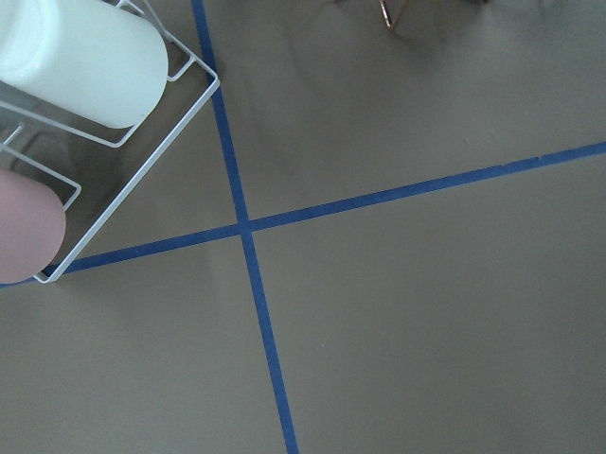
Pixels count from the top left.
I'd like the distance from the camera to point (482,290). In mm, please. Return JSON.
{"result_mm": 385}
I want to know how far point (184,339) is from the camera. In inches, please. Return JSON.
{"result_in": 15.0}
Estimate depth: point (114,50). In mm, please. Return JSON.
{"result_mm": 252}
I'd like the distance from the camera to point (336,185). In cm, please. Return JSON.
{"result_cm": 38.3}
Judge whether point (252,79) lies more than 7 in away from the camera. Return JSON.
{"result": true}
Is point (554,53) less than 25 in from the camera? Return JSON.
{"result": true}
